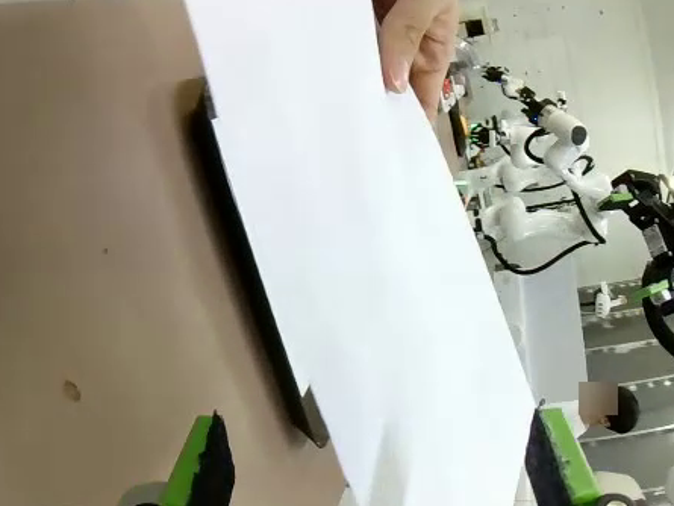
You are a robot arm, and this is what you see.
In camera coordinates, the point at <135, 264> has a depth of 380 millimetres.
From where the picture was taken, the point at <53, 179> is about 313 millimetres away.
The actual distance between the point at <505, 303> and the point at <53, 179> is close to 2263 millimetres.
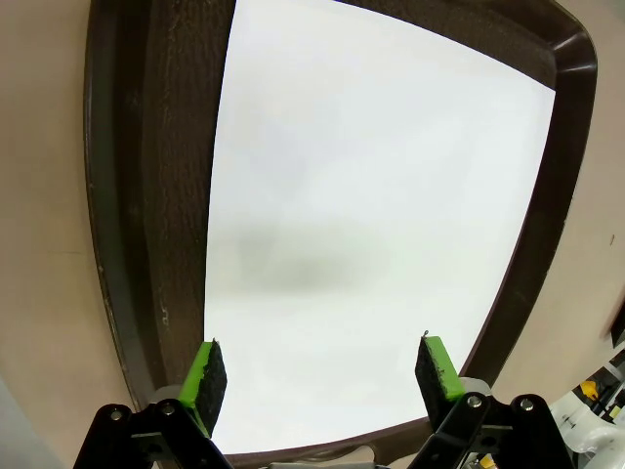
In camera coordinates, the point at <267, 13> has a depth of 122 millimetres.
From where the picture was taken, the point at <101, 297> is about 158 millimetres away.
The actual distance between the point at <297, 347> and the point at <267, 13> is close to 175 millimetres.
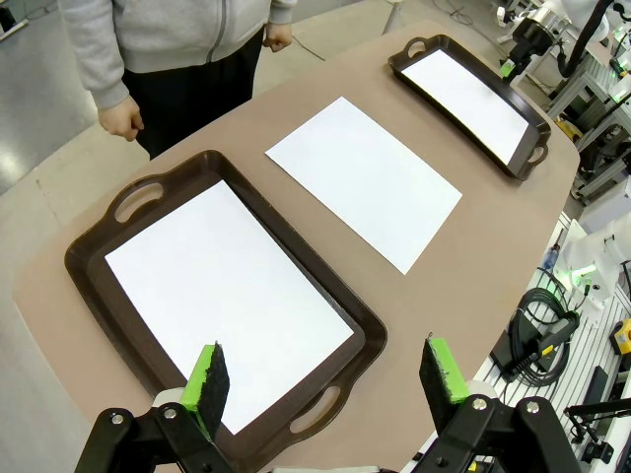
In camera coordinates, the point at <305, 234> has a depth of 524 millimetres.
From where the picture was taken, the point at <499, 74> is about 779 millimetres away.
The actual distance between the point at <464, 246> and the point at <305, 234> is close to 277 millimetres.
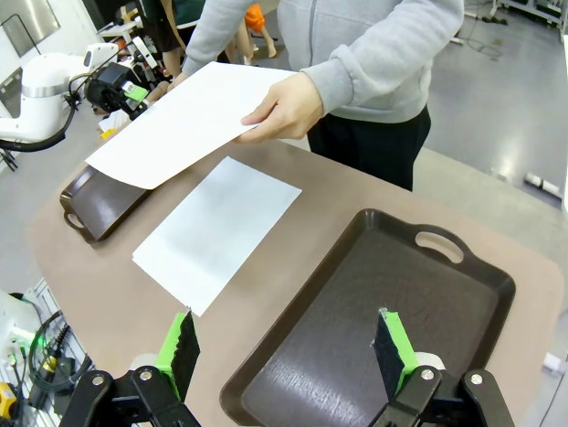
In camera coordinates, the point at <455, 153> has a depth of 1759 millimetres.
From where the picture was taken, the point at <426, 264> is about 477 millimetres away.
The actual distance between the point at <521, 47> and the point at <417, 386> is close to 3791 millimetres.
